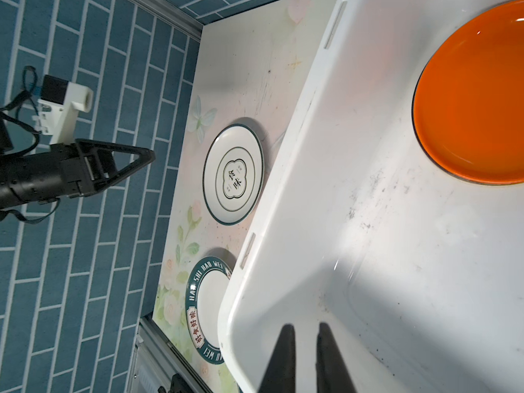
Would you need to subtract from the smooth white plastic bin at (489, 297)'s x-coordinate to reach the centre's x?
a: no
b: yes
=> b: yes
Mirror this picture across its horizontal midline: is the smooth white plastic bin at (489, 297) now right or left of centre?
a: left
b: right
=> b: right
